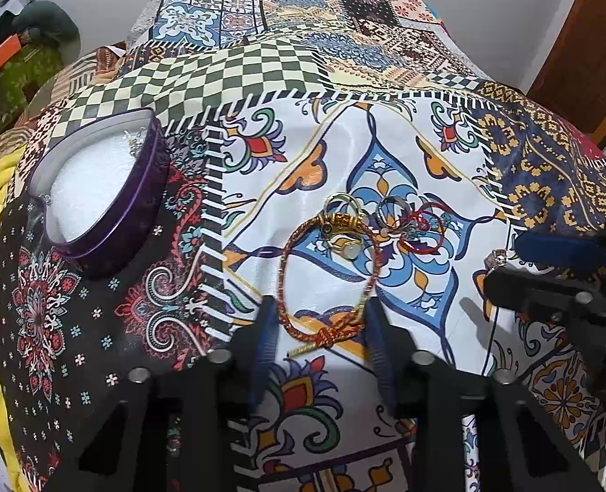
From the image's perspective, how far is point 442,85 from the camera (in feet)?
0.669

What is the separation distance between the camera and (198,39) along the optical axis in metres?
0.335

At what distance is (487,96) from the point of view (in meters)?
0.229

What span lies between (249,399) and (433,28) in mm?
771

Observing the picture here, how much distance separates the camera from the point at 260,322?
3.99 inches

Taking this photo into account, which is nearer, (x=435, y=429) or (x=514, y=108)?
(x=435, y=429)

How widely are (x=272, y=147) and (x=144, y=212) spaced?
8.3cm

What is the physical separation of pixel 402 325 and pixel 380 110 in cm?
13.2

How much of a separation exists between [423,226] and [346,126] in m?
0.075

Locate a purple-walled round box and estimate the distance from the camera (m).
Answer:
(110, 197), 0.111 m

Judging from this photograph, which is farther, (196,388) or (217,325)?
(217,325)

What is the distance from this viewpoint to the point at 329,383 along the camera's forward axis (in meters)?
0.104

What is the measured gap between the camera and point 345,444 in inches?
3.54

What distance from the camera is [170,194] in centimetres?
14.9

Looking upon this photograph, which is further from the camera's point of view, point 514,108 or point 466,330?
point 514,108

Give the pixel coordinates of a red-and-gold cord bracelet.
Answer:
(322,281)

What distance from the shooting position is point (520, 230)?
153mm

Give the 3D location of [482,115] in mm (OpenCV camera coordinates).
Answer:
(152, -112, 182)

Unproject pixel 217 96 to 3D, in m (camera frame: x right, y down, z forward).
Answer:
(-0.061, -0.103, 0.166)

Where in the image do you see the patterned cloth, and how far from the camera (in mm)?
[412, 147], 161 mm
